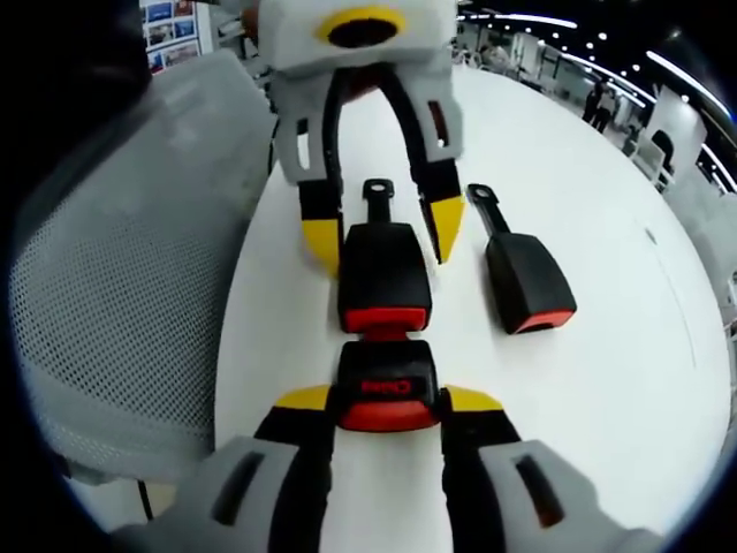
The spot at (x=542, y=209) or the spot at (x=316, y=165), which one's closer? Answer in a sentence.
The closer one is the spot at (x=316, y=165).

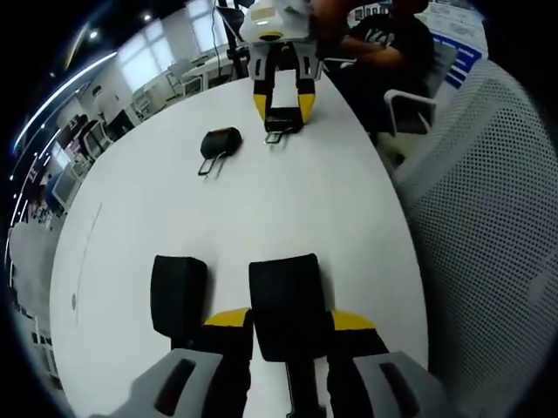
The spot at (x=157, y=232) or the spot at (x=156, y=137), which one's closer? Answer in a sentence.
The closer one is the spot at (x=157, y=232).

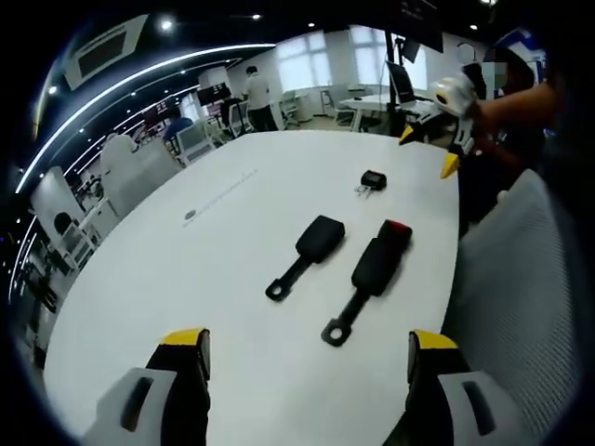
The spot at (x=369, y=200) or the spot at (x=339, y=68), which one's closer? Answer in a sentence.
The closer one is the spot at (x=369, y=200).

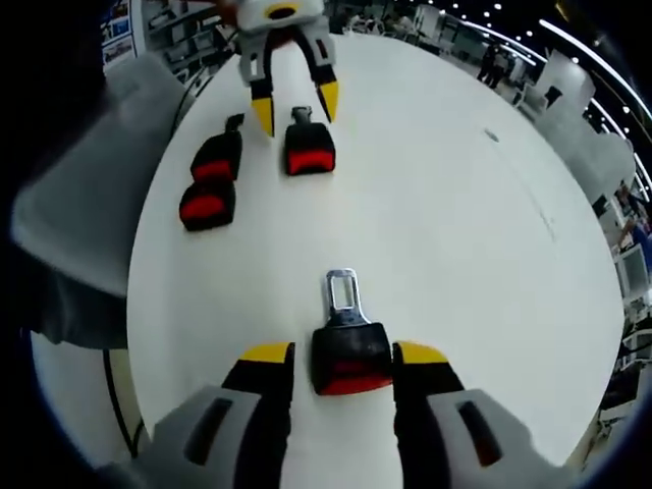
The spot at (x=350, y=154) or the spot at (x=269, y=331), which one's closer? Answer in a sentence.
The closer one is the spot at (x=269, y=331).

